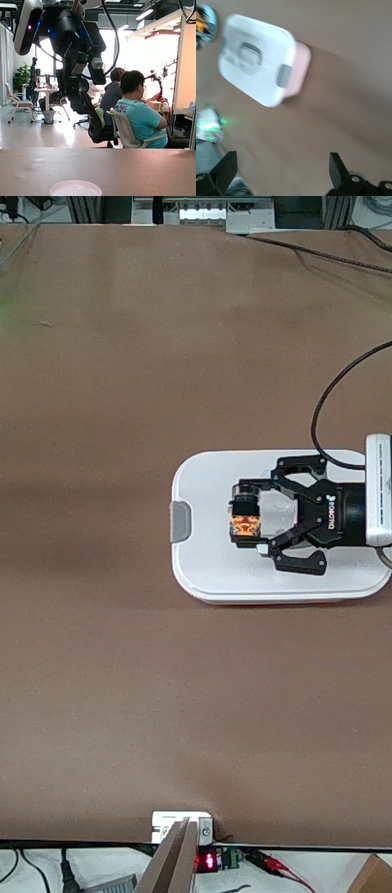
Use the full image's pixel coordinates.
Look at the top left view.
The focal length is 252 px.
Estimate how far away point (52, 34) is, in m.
0.450
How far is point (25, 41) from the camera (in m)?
0.475
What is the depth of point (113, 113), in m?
2.443
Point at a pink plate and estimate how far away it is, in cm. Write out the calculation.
Location: (76, 193)
Opposite edges: (50, 194), (101, 194)
Size in pixels = 101 - 50 = 51 px
Real size ≈ 18.5 cm
Distance = focal length × real size / size in pixels = 252 × 18.5 / 51 = 91.4 cm
